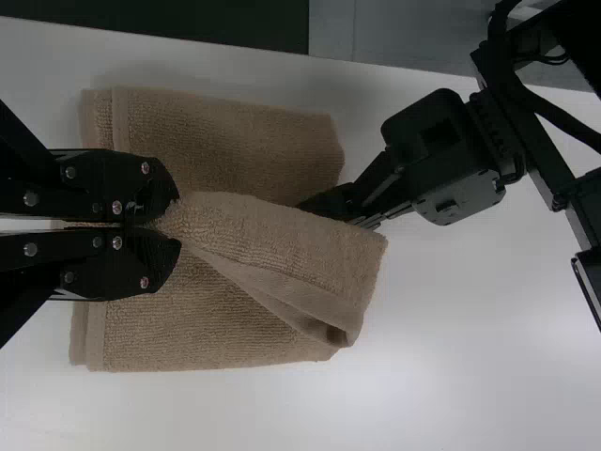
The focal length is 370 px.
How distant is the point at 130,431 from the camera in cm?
30.6

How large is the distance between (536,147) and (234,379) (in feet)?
0.953

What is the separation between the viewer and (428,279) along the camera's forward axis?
37.8 centimetres

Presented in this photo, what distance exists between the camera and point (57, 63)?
0.824 feet

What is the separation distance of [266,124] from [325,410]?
0.281 meters

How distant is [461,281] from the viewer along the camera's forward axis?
0.393m

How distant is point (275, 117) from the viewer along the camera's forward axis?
297mm

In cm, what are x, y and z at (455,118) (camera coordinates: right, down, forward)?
(7.9, -5.4, 19.2)

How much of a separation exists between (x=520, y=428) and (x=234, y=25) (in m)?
0.810

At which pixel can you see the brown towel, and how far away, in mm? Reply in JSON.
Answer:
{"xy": [217, 323], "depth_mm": 293}

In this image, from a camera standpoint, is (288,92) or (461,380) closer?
(288,92)

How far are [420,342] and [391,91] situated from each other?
0.256 meters

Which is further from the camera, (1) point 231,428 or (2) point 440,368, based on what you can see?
(2) point 440,368

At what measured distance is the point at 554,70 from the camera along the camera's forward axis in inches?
53.71

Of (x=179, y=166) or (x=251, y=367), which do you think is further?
(x=251, y=367)

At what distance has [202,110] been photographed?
275 mm

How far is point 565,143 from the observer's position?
401mm

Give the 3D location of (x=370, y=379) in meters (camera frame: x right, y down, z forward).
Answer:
(0.068, 0.161, 0.380)
